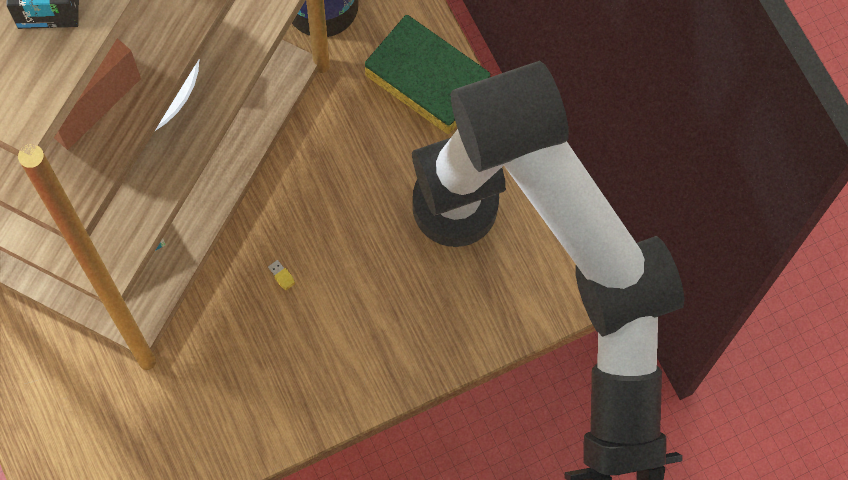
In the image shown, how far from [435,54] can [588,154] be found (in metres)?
0.574

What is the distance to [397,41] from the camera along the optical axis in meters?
1.696

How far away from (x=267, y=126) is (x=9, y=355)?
33.7cm

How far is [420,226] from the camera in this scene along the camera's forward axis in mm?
1651

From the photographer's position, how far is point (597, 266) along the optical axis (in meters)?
1.341

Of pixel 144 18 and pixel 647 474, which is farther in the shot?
pixel 647 474

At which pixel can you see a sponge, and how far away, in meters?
[422, 71], 1.686 meters

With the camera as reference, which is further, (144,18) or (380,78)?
(380,78)

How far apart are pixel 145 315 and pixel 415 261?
26.8 cm

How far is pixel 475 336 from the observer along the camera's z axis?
1630 millimetres

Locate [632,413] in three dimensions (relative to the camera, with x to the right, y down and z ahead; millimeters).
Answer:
(172, 143, 1385)

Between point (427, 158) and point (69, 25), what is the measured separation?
0.489 m

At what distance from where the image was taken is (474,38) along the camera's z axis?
2.490m

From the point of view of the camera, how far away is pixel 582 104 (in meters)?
2.149

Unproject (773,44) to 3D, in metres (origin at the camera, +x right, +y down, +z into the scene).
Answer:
(0.312, -0.175, 1.499)

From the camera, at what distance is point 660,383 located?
4.584 ft

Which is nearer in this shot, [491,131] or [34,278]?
[491,131]

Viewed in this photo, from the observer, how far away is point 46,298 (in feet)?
5.305
